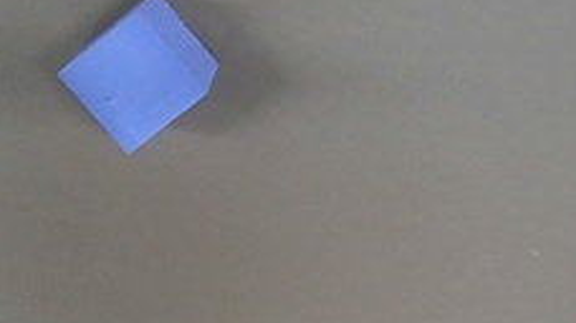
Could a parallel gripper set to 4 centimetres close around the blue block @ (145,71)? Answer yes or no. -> no
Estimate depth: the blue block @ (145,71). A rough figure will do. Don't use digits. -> fifty-four centimetres
